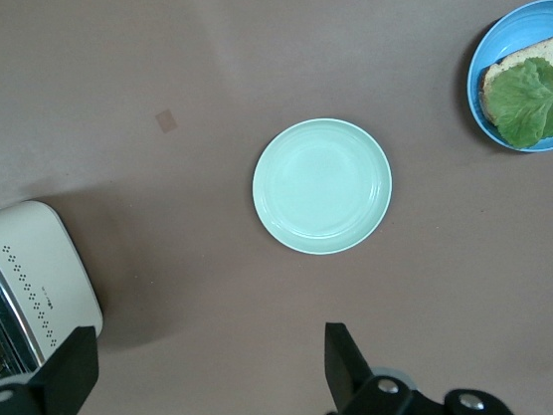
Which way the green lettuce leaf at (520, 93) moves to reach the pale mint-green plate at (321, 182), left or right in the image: left.
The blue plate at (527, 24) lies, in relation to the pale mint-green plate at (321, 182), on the right side of it in the image.
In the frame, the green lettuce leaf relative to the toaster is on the right.
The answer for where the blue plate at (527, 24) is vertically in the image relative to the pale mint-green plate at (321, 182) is up.
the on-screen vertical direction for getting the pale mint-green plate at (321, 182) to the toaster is down
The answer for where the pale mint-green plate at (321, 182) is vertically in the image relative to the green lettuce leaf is down.
